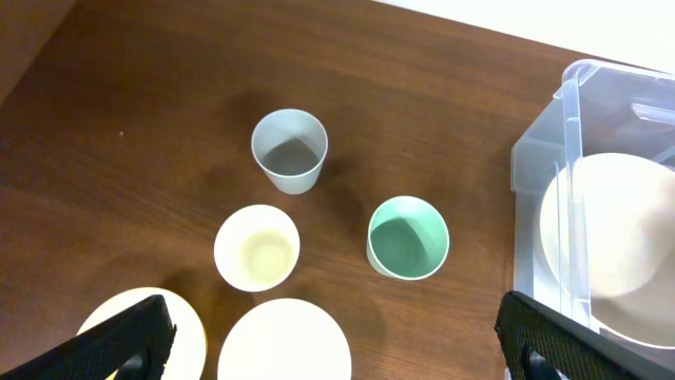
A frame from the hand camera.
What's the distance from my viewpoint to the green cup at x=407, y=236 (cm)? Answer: Approx. 39.2cm
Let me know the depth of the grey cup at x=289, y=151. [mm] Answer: Approx. 417mm
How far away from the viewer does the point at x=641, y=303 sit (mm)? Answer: Approx. 386mm
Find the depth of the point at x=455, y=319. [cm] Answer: Approx. 37.5cm
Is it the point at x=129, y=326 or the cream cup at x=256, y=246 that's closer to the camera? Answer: The point at x=129, y=326
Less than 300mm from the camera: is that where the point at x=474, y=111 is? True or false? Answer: False
